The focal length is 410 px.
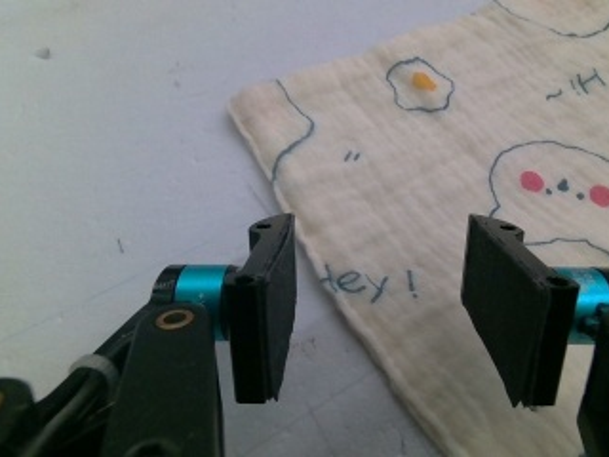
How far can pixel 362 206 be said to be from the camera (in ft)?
0.442

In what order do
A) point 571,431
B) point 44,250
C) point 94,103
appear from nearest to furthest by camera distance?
1. point 571,431
2. point 44,250
3. point 94,103

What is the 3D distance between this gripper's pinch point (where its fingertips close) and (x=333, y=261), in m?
0.017

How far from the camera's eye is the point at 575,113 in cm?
15.4

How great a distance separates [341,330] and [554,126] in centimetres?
11.5

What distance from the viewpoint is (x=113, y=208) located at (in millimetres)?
138

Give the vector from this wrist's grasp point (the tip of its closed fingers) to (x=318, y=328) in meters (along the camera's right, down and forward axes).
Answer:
(-0.016, 0.020, 0.003)

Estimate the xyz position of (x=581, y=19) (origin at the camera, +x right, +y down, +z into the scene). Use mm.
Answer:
(132, -99, 184)

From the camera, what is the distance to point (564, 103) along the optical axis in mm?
156

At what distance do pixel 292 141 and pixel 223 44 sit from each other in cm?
6.3

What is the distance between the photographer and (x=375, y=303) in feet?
0.386

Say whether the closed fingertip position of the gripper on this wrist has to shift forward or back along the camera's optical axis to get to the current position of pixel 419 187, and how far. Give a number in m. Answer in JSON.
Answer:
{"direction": "forward", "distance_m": 0.026}

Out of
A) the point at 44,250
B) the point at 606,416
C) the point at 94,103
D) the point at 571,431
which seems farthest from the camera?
the point at 94,103

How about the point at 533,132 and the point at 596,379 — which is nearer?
the point at 596,379

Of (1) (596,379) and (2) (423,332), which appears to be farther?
(2) (423,332)

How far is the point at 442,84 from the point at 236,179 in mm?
92

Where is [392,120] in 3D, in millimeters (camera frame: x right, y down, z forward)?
(34, -41, 154)

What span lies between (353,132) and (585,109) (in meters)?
0.094

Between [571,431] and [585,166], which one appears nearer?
[571,431]

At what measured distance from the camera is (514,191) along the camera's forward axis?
0.136 meters

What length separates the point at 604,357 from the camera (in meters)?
0.059

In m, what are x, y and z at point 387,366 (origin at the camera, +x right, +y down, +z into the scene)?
(0.022, 0.037, 0.109)

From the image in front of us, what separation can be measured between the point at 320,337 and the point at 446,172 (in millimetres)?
72

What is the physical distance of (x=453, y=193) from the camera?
13.6 cm

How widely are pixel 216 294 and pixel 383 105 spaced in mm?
111

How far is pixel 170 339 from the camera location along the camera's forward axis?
0.064 metres

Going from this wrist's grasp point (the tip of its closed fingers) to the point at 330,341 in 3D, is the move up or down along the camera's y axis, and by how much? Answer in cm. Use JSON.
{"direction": "down", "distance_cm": 2.3}
